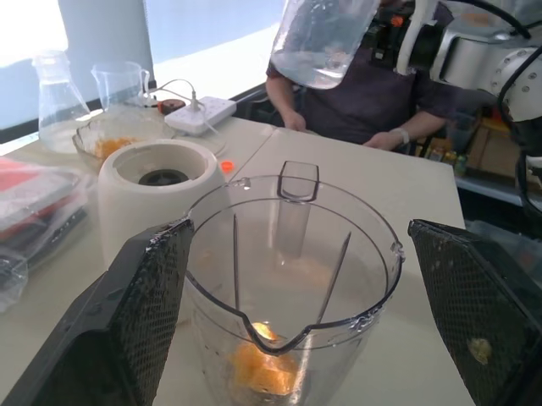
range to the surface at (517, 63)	12 inches.
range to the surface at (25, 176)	16 inches.
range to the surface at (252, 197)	10 inches.
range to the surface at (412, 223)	4 inches.
